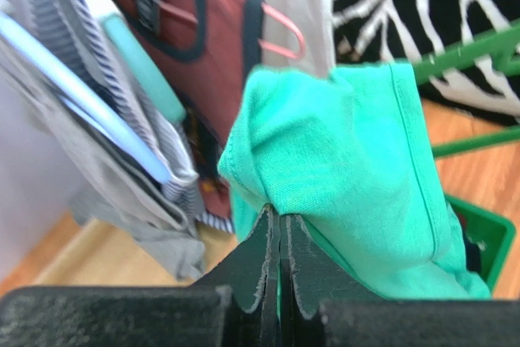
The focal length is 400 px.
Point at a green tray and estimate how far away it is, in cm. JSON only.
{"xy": [491, 229], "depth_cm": 54.1}
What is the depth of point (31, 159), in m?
0.64
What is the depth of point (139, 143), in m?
0.25
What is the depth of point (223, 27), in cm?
34.5
